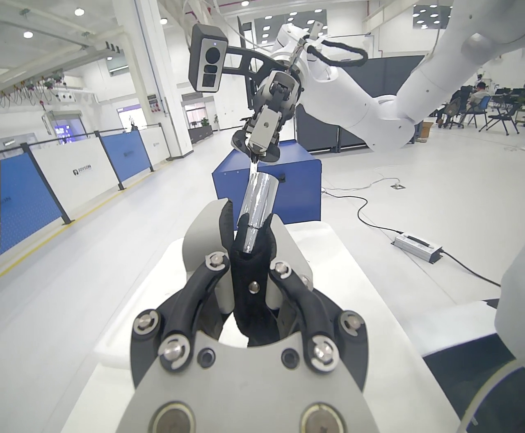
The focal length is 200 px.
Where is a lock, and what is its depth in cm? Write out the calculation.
Position in the image: (257, 205)
Endpoints: (241, 209), (268, 216)
Span in pixels = sqrt((268 - 241)^2 + (216 - 209)^2) = 28 px
Physical span: about 1.8 cm
Distance = focal length * physical span / span in pixels = 200 * 1.8 / 28 = 12.9 cm
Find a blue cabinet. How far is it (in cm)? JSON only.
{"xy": [295, 185], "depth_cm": 72.9}
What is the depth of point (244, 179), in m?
0.739
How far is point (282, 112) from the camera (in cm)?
22.1
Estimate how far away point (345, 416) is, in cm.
4.5
